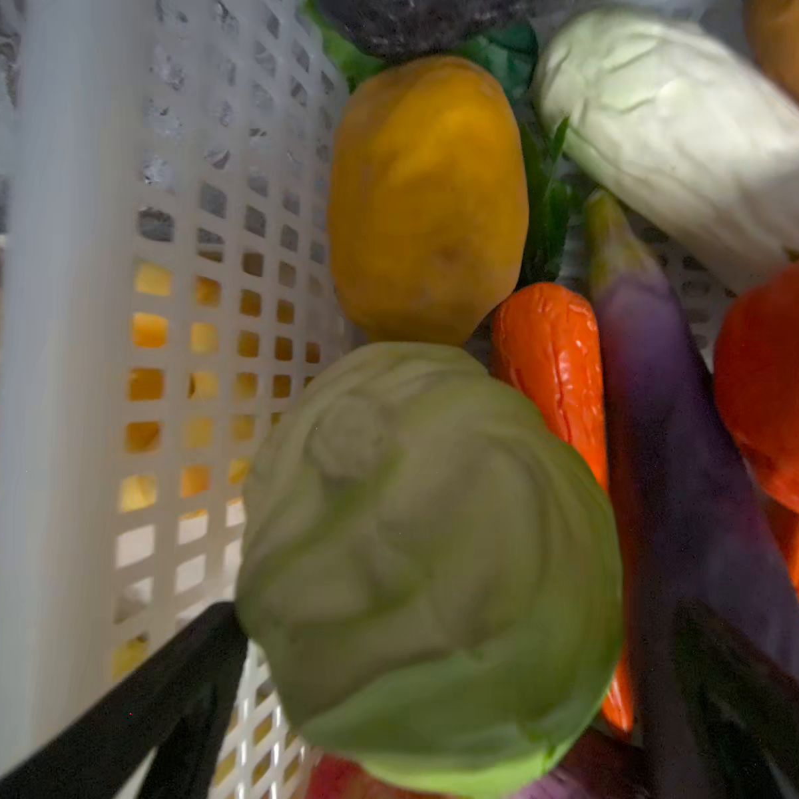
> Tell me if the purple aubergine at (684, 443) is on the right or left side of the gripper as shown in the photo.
right
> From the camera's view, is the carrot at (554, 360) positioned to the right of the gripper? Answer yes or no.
yes
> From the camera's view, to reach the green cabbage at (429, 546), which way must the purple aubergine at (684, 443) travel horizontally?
left
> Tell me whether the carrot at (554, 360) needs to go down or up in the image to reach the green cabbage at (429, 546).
down
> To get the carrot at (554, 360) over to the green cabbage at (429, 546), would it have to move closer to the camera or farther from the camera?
closer
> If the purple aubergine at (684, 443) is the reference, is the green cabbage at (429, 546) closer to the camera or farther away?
closer
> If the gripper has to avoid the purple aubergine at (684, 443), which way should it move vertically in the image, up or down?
down
